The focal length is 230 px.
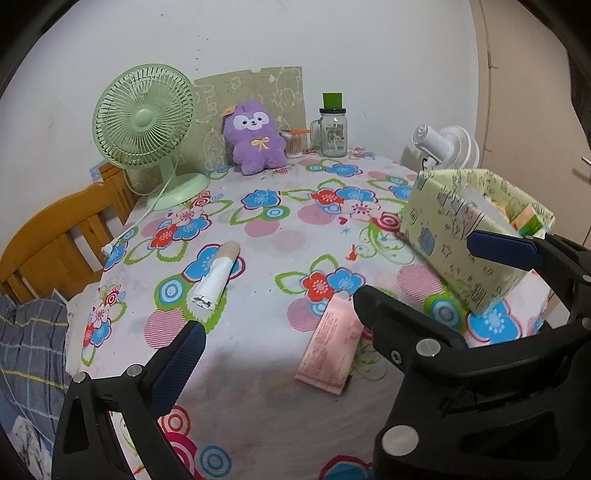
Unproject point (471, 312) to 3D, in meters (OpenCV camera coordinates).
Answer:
(0.190, 0.060, 0.191)

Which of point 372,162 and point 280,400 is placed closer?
point 280,400

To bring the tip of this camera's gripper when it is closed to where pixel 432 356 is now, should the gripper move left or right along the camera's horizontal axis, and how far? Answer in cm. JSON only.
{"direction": "right", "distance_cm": 3.6}

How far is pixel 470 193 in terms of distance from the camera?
20.4 centimetres

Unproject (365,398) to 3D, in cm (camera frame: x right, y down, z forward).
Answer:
(5.3, 11.2, 15.0)

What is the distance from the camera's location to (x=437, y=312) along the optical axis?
20.1cm

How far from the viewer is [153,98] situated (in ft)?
0.892

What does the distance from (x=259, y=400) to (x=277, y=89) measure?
0.722 m

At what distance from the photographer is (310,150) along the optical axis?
664 millimetres

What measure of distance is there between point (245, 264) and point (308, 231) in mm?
103

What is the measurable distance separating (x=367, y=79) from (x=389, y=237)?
675 mm

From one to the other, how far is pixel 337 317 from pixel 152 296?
0.229 meters

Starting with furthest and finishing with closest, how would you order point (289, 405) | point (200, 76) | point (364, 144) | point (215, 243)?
point (364, 144)
point (200, 76)
point (215, 243)
point (289, 405)

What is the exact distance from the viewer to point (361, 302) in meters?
0.095

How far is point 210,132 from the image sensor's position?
1.784ft

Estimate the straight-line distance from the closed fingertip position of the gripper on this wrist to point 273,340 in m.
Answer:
0.084

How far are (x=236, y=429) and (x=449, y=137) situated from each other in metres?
1.047

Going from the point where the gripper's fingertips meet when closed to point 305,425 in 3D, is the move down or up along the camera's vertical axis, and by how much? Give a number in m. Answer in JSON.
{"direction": "down", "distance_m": 0.093}

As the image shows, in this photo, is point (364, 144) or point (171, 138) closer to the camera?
point (171, 138)

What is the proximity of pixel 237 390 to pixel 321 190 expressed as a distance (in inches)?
14.60

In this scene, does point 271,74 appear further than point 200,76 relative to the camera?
Yes

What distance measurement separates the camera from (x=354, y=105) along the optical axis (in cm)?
64.4

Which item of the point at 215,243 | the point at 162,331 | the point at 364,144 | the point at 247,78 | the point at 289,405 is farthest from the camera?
the point at 364,144

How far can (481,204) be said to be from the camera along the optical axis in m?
0.193

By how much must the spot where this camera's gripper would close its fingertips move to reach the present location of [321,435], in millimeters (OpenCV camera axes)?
(18, 98, 1)

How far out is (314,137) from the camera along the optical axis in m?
0.634

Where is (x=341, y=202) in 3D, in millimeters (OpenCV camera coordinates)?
(75, -96, 381)
